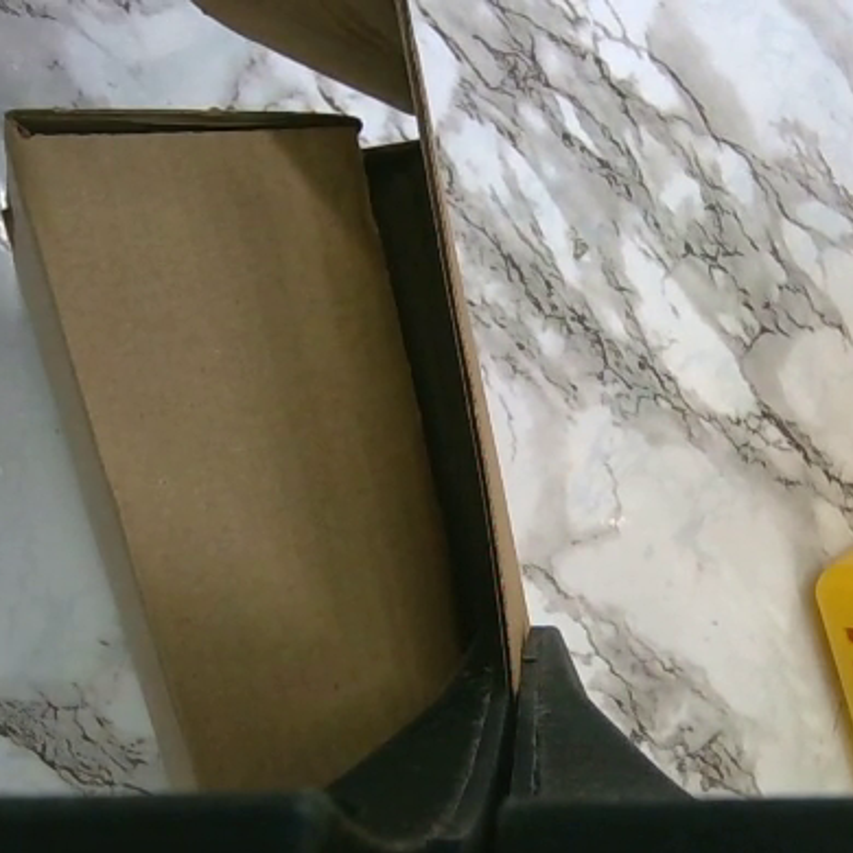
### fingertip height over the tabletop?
101 mm

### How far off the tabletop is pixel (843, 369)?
0 mm

